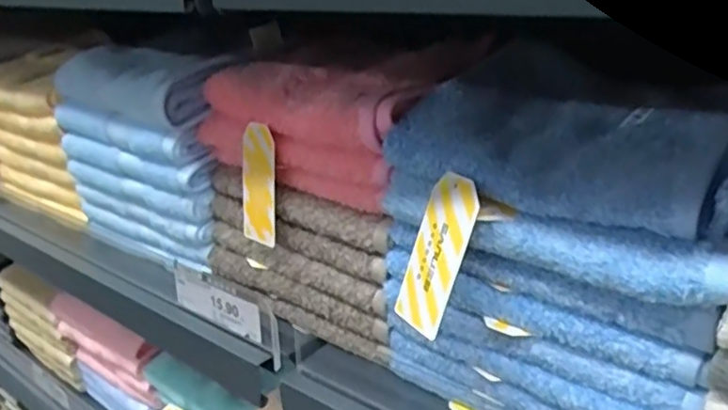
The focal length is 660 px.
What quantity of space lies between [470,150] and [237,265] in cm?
24.1

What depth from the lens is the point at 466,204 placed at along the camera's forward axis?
12.95 inches

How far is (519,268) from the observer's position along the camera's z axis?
337 mm

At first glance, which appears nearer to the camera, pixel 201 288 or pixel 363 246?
pixel 363 246

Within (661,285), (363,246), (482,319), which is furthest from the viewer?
(363,246)

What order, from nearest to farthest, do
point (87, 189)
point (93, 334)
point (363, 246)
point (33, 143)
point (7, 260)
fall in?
point (363, 246) < point (87, 189) < point (33, 143) < point (93, 334) < point (7, 260)

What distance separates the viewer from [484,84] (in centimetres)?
42.4

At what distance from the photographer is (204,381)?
0.67 m

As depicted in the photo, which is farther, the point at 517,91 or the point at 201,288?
the point at 201,288

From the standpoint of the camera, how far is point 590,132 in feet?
1.16

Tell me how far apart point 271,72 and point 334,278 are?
15.5 cm

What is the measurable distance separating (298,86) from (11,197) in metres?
0.56

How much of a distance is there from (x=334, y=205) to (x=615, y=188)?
19.2cm

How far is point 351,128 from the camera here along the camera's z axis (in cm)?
39.8

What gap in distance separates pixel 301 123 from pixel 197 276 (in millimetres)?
159

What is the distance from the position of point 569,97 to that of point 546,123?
0.189 ft

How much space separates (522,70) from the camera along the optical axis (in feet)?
1.47

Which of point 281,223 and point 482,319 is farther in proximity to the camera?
point 281,223

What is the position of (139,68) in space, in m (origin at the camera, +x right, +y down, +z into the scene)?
(-0.183, -0.112, 0.536)

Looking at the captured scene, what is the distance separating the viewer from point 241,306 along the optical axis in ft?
1.58

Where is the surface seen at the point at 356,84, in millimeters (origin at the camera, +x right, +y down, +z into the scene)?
(-5, -81, 441)

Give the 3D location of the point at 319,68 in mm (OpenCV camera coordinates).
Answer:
(-32, -98, 471)

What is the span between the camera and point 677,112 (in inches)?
14.05
